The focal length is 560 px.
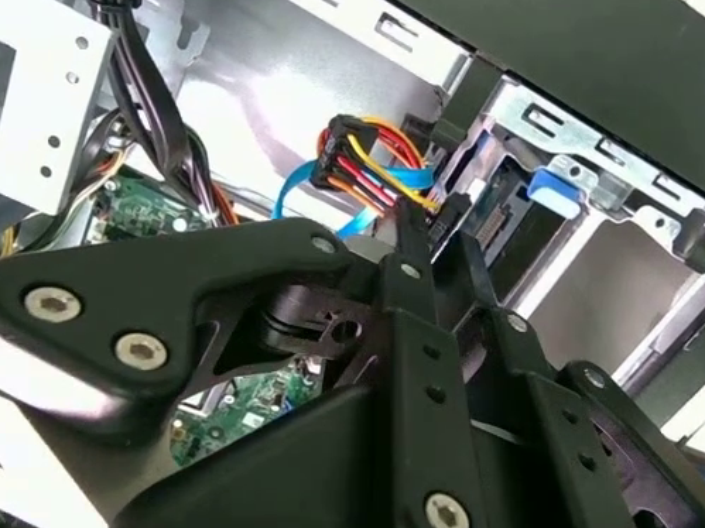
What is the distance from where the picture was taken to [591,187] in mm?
172

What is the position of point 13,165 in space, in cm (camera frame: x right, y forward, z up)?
(-10.0, 17.2, 2.9)

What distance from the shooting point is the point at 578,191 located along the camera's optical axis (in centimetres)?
17.6

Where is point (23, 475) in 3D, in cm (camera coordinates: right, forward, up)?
(-4.2, 7.3, -2.7)

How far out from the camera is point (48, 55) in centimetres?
15.8

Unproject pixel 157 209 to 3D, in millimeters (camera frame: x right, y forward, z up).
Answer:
(-113, 335, 31)

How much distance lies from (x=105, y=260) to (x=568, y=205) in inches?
5.40

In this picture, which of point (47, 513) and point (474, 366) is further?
point (474, 366)

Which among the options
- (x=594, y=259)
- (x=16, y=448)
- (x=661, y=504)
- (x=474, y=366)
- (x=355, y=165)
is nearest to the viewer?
(x=16, y=448)

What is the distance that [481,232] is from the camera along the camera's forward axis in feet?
0.63

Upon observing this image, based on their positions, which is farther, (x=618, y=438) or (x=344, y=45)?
(x=344, y=45)

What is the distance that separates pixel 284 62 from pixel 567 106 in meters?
0.20

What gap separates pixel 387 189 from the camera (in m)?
0.18

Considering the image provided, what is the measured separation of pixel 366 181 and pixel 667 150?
0.09 m

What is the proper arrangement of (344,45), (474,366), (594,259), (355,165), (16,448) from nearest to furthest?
(16,448) < (474,366) < (355,165) < (594,259) < (344,45)

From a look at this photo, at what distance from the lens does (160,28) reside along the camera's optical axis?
25.2 centimetres

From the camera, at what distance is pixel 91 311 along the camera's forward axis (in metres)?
0.07

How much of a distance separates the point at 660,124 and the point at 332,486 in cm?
13.6

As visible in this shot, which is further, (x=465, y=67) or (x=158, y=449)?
(x=465, y=67)

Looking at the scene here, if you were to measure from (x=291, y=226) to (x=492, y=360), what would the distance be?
1.98 inches

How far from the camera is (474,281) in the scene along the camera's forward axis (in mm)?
138

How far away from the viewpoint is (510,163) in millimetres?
195

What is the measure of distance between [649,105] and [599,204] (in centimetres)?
4.1
